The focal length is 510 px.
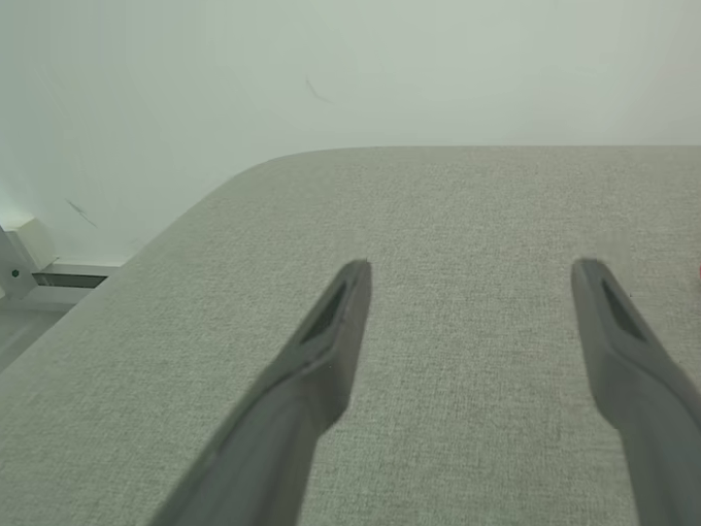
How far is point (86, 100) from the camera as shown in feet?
2.754

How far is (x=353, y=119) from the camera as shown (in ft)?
2.300

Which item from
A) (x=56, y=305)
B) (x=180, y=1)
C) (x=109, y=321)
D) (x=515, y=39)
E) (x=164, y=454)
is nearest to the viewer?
(x=164, y=454)

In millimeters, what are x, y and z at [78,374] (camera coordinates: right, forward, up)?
(-148, 313, -62)

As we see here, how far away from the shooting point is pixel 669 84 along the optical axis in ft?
1.744

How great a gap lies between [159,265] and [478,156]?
0.278 meters

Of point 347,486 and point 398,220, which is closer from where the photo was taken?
point 347,486

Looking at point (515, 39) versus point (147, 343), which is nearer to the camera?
point (147, 343)

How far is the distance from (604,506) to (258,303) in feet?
0.733

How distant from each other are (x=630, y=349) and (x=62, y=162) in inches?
39.37

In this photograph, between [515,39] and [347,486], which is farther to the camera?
[515,39]

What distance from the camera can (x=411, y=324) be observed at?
0.896 ft

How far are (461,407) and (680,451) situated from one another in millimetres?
169

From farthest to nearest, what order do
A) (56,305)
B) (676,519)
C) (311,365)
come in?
1. (56,305)
2. (311,365)
3. (676,519)

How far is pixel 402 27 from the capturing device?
2.017ft

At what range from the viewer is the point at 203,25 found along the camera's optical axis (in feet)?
2.319

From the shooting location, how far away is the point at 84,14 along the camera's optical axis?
2.499ft

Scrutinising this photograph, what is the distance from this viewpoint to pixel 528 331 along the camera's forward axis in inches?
9.76

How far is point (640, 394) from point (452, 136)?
63.1cm

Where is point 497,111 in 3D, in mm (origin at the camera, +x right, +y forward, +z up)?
(188, 625, 197)

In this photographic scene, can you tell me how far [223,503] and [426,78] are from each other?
0.642 m

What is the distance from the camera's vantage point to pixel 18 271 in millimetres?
986

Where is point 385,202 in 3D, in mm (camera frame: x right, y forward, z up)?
(28, 398, 47)
